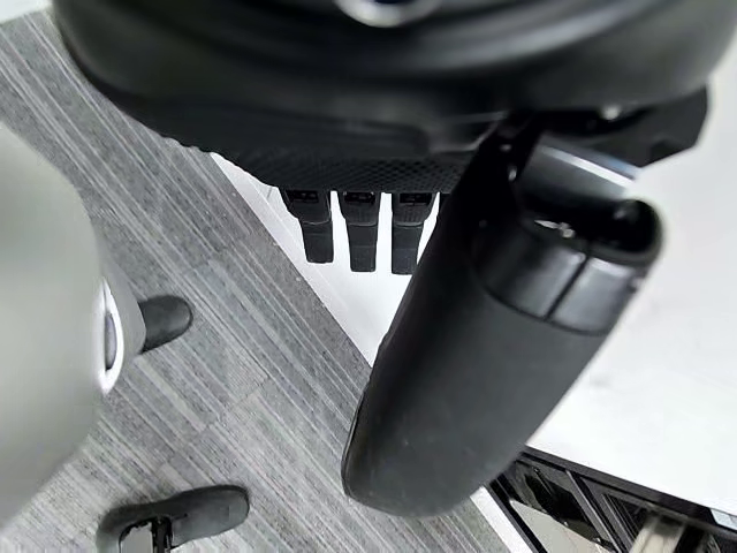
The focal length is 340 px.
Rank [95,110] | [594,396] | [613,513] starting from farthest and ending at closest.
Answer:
[95,110], [613,513], [594,396]

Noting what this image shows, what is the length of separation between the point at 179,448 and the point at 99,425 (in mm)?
109

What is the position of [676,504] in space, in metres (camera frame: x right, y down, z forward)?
(0.221, 0.160, 0.258)

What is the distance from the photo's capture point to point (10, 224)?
0.525 feet

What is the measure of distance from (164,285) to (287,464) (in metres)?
0.350

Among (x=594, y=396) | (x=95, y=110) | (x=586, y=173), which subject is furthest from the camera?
(x=95, y=110)

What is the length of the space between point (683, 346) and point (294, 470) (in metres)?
0.571

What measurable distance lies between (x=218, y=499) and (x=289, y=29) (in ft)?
2.089

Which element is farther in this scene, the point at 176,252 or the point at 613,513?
the point at 176,252

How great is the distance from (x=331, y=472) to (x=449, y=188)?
0.628 metres

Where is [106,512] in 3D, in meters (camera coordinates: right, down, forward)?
(-0.389, 0.305, 0.470)

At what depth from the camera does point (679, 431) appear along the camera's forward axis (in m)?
0.211

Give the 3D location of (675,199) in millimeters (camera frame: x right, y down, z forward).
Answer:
(117, -38, 138)

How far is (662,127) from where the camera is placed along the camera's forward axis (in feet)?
0.199

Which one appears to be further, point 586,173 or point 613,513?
point 613,513

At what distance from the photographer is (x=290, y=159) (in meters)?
0.070

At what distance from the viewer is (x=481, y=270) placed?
4.1 centimetres

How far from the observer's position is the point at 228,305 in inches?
22.03

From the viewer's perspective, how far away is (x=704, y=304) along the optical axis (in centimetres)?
15.5

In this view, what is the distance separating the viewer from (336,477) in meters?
0.603

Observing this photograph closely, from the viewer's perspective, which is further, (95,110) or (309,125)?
(95,110)

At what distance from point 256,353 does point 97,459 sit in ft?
0.812

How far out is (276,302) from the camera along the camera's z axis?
59.2cm
